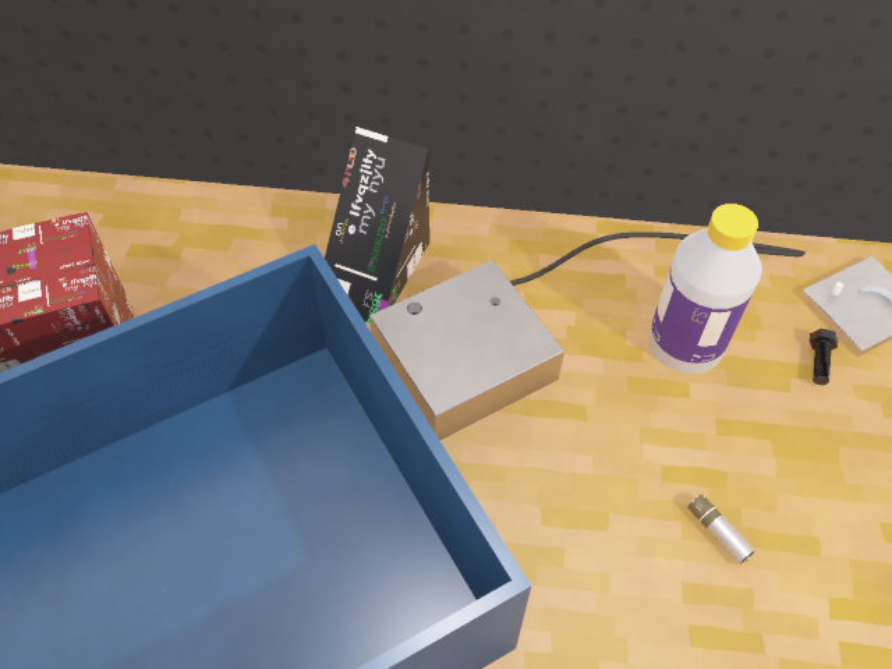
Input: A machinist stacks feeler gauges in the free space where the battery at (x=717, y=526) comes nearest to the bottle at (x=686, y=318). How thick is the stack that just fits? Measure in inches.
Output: 4.1 inches
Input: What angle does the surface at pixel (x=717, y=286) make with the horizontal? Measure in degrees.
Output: 59°
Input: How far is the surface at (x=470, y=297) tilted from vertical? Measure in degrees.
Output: 90°
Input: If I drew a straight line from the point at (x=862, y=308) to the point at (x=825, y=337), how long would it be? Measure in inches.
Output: 2.4 inches
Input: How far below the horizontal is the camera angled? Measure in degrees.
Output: 55°
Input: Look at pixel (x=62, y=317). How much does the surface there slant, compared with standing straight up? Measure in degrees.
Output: 1°
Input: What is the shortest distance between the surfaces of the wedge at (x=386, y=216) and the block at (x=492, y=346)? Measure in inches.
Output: 0.4 inches
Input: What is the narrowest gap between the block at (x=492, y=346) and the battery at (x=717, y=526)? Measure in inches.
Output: 5.3 inches
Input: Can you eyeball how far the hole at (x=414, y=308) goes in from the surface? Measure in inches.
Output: 0.5 inches
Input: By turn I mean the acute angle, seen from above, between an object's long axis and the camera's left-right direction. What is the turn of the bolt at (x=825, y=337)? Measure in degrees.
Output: 74°
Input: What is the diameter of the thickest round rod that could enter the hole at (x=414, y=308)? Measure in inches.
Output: 0.5 inches
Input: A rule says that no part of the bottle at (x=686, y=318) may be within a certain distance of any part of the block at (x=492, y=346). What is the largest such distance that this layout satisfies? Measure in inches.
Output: 3.1 inches
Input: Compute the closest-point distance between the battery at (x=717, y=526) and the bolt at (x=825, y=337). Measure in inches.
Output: 5.4 inches
